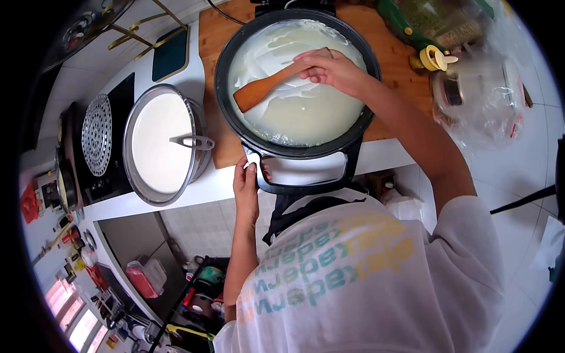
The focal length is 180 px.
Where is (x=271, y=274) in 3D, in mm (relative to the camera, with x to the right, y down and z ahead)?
(-31, 117, 202)

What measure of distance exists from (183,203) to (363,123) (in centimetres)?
55.2

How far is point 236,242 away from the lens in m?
0.322

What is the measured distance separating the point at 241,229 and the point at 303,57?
1.076 feet

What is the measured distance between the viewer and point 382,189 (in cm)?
99.1

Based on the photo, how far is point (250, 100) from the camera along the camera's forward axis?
1.061ft

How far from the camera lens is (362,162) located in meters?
0.480

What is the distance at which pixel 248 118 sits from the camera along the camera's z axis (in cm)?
35.2

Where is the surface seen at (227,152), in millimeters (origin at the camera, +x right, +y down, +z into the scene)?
(-163, -64, 406)

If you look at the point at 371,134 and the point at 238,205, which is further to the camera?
the point at 371,134

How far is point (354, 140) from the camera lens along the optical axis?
1.108ft

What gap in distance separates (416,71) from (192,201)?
2.558 ft

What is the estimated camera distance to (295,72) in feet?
0.891

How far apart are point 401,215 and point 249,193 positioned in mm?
749

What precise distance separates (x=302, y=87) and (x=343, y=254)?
0.312 metres

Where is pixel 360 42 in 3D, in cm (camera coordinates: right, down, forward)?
(14.2, -30.3, 29.3)

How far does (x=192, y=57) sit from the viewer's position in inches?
14.88

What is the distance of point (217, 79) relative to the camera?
302 mm

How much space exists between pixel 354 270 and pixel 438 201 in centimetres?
17.2
